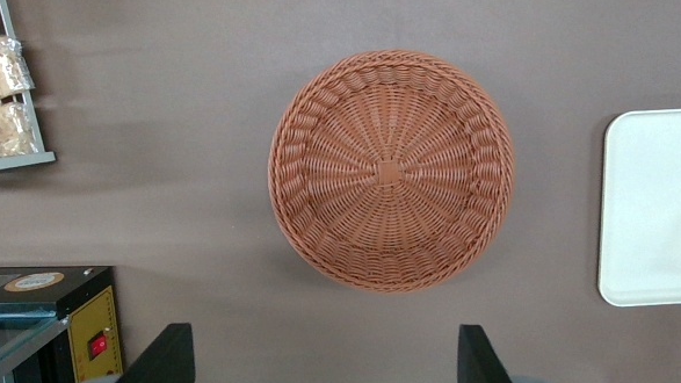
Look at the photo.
Operator: Where is the basket at pixel [391, 168] left-right relative to the gripper fingers, and how far?
Robot: Right 5.1 centimeters
Operator: Depth reading at the basket at pixel [391, 168]?
Robot: About 57.9 centimeters
